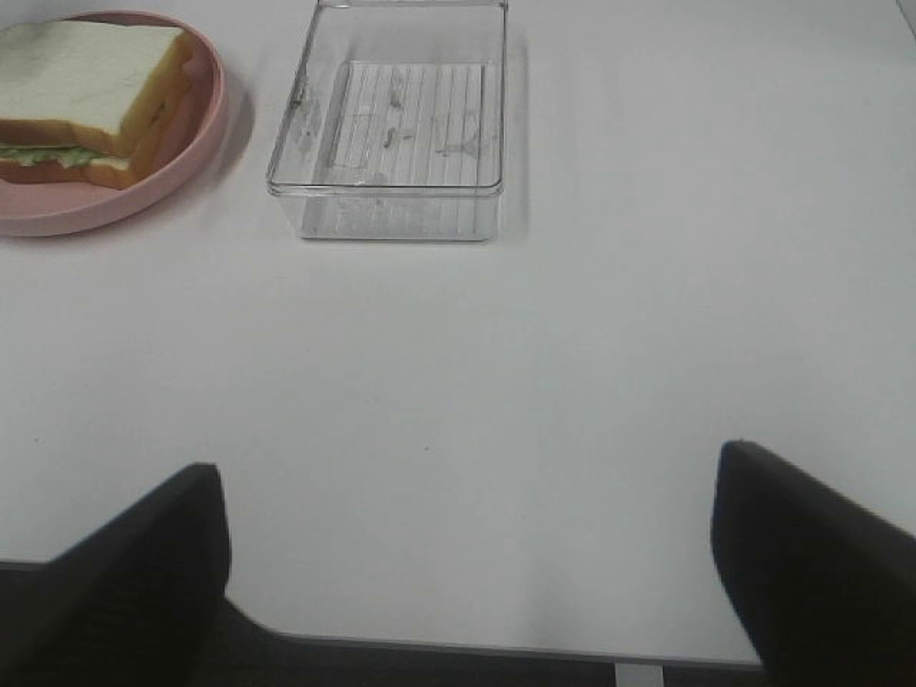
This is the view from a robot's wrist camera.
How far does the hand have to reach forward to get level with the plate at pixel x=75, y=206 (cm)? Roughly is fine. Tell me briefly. 31 centimetres in the pointing direction.
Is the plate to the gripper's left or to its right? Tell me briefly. Left, judging by the image.
